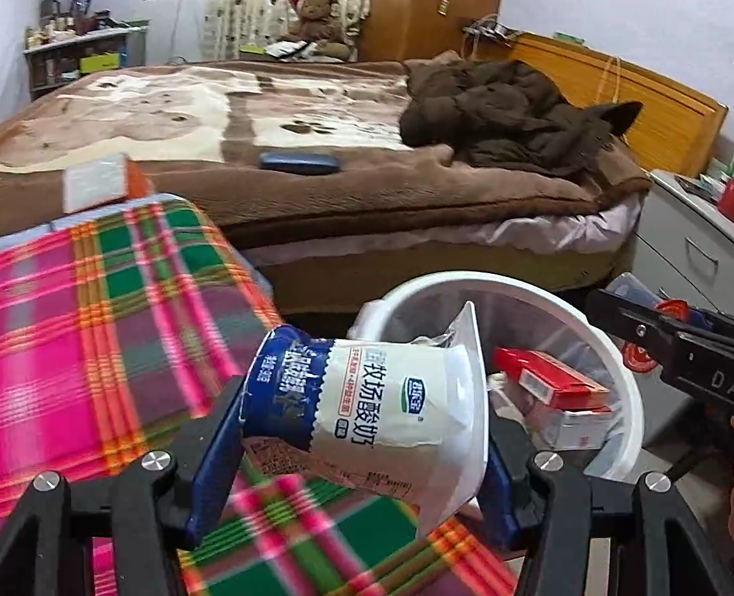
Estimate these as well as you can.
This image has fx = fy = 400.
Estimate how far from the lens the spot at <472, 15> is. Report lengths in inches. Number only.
65.4

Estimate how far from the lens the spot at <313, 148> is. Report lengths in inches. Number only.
30.0

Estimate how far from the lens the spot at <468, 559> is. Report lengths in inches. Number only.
6.8

